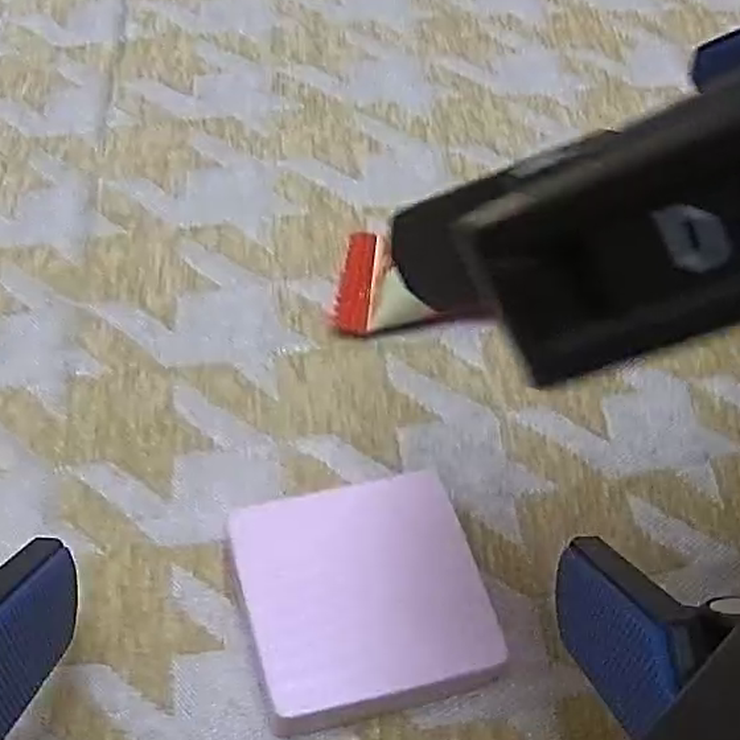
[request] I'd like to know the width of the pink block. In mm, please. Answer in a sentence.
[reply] My estimate is 41 millimetres.
